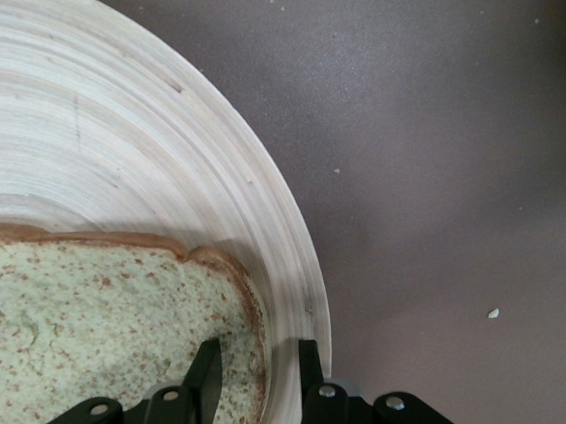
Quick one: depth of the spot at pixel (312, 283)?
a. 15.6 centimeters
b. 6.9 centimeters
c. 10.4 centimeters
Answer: a
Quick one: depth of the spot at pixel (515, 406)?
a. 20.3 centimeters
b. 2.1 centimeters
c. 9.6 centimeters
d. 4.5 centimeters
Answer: a
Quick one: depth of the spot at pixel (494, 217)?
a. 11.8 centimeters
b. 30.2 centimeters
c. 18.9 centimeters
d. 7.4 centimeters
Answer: c
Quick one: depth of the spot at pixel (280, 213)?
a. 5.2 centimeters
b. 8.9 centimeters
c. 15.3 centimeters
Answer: c
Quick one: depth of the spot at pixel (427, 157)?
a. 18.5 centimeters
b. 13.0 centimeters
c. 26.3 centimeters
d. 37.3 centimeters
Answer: a
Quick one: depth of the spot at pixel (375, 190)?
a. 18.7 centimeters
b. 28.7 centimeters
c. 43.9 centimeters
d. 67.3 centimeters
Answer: a
